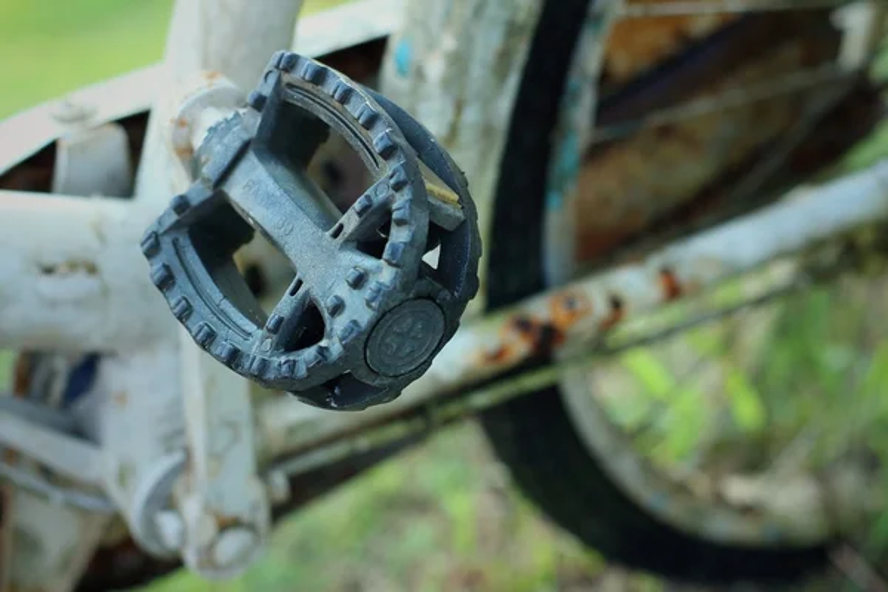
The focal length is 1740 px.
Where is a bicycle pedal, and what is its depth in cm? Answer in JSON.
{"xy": [329, 247], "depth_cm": 50.8}
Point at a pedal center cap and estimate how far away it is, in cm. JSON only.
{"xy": [406, 338], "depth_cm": 50.3}
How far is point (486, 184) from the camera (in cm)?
70.5
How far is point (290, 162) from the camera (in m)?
0.543
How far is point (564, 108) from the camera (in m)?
0.719
